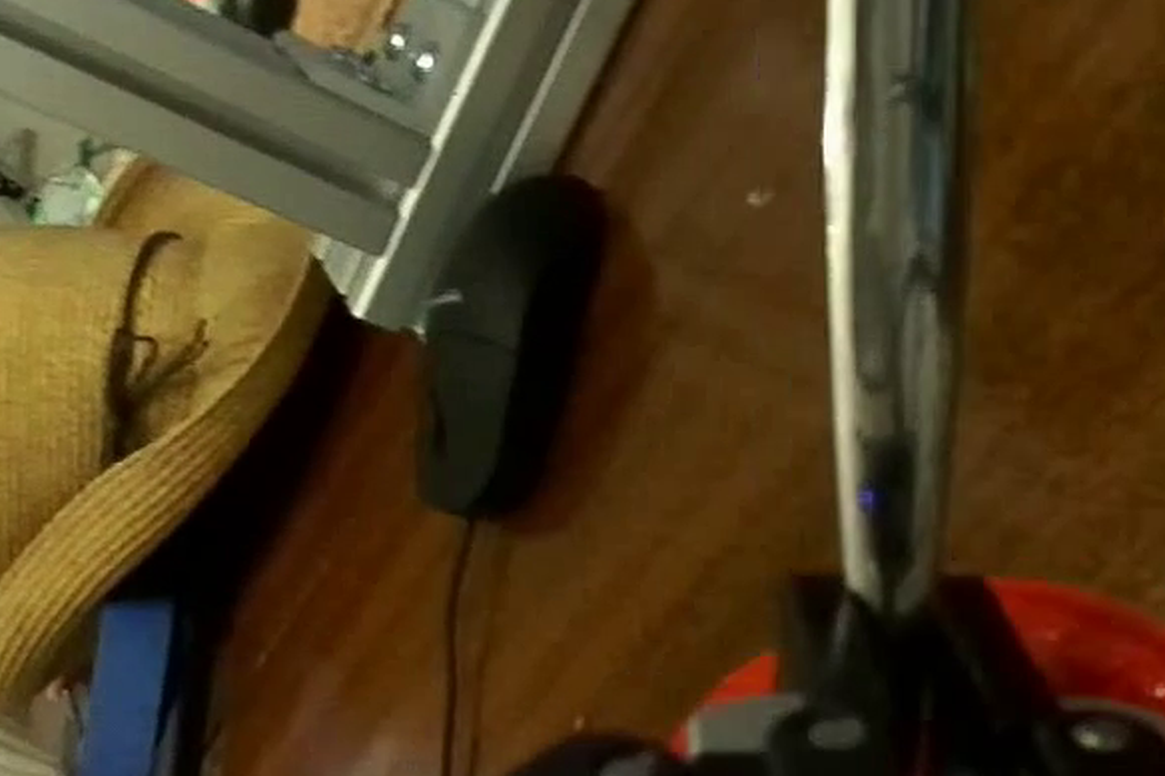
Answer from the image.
[INFO] nearest to cam (the black mouse near (x=507, y=306)|the straw hat near (x=28, y=515)): the black mouse
[INFO] longest extent of the black mouse near (x=507, y=306): 10.1 cm
[INFO] the black mouse near (x=507, y=306) real width: 4.5 cm
